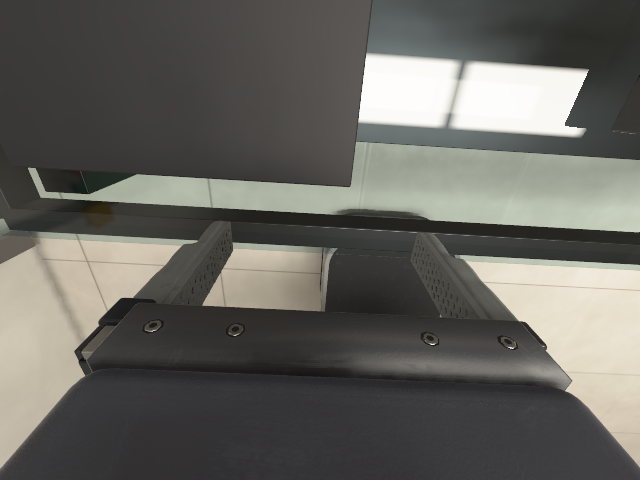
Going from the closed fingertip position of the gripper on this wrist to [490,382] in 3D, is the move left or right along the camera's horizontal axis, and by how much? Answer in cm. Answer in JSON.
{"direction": "right", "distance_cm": 3.7}

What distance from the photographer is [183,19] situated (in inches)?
7.37

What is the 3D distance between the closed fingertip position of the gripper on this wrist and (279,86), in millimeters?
130

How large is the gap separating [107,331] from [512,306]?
1.649 m

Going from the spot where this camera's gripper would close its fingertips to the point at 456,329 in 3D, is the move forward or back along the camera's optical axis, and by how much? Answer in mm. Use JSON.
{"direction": "back", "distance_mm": 90}

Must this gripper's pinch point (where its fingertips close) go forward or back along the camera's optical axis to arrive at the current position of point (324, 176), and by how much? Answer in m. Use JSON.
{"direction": "forward", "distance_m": 0.074}

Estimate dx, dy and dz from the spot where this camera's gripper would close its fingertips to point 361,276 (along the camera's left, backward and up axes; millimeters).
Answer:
(-144, -786, -128)

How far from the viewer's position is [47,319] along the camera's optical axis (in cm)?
125.6

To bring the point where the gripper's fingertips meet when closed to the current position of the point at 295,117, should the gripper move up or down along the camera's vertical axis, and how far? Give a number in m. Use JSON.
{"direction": "up", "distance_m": 0.099}

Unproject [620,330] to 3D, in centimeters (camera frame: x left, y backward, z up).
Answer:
(-157.9, -141.2, -47.6)

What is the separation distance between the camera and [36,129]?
221 millimetres

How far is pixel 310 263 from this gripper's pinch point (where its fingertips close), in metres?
1.066

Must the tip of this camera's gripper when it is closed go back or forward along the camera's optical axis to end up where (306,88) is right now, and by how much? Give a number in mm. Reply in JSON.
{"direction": "forward", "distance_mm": 43}

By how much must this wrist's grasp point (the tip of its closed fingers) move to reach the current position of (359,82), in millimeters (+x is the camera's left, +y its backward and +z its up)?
(-28, -41, 121)

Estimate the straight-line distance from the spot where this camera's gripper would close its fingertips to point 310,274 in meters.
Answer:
1.101

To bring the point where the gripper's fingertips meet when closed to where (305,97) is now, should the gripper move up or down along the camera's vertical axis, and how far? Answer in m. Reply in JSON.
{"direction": "up", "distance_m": 0.112}

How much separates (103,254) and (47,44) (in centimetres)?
129.0

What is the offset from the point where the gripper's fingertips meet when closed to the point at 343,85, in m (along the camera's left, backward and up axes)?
(-0.016, -0.042, 0.119)

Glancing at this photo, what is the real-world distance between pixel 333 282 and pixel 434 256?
2.752ft

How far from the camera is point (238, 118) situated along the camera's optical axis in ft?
0.710
